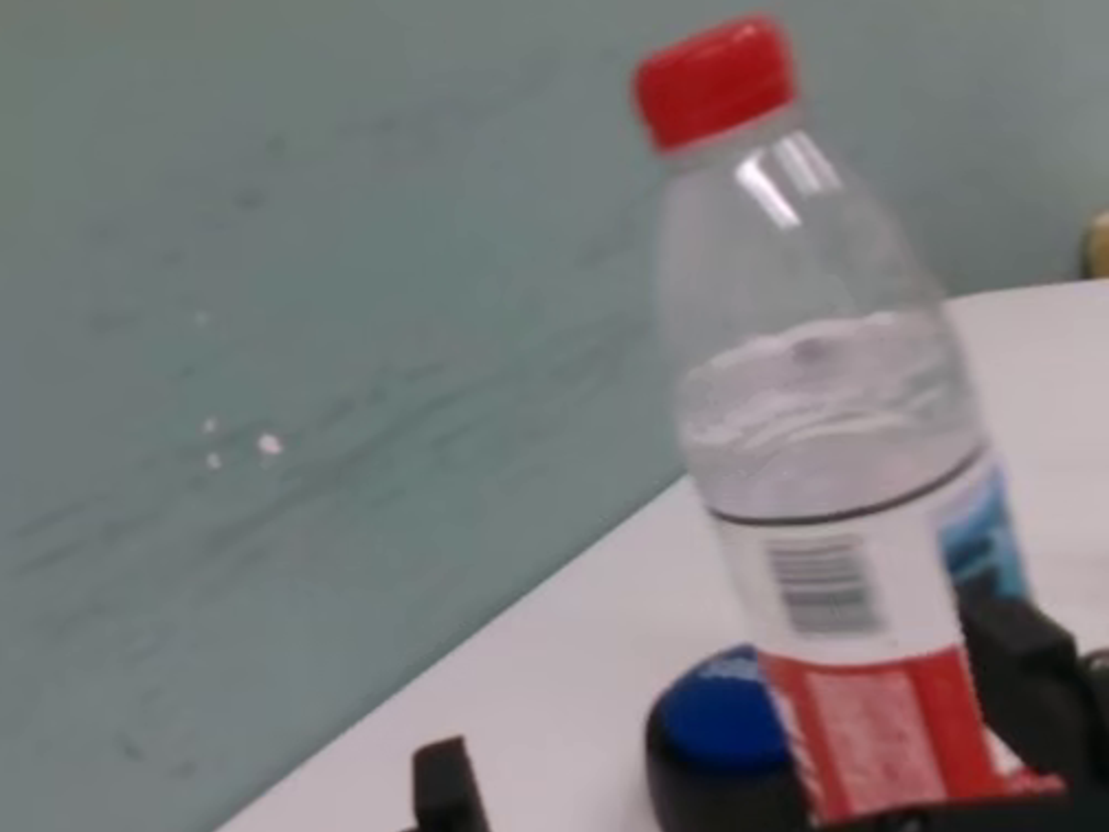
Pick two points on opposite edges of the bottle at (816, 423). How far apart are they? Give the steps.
Physical span ≈ 6.2 cm
Endpoints: (687, 467), (966, 374)
Span in the image = √((966 - 687)² + (467 - 374)²) = 294 px
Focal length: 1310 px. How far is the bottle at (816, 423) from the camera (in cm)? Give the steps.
Depth = focal length × physical span / span in the image = 1310 × 6.2 / 294 = 27.6 cm
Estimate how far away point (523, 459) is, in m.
0.62
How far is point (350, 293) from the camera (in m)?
0.56
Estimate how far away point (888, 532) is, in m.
0.28
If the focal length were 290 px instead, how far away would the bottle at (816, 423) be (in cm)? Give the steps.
Depth = focal length × physical span / span in the image = 290 × 6.2 / 294 = 6.1 cm
